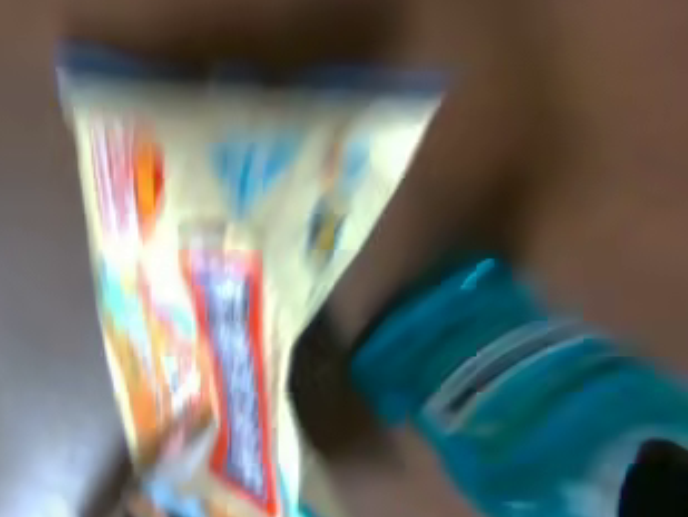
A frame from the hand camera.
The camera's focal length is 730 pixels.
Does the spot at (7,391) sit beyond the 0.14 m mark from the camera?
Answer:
yes
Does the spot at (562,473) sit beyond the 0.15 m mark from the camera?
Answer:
yes
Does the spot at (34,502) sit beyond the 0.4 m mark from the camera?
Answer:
no
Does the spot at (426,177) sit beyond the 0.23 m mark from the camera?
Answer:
yes
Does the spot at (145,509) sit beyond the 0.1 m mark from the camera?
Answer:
yes
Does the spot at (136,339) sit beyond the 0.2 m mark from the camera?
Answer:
yes
